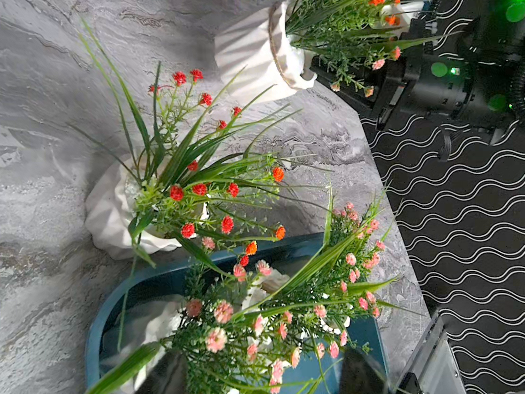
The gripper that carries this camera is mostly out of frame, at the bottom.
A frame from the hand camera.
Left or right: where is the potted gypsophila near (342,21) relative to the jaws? right
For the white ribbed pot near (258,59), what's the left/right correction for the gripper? 0.3 inches to the left
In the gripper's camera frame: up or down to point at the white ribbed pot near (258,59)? up
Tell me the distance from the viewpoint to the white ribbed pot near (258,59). approximately 12.9 inches
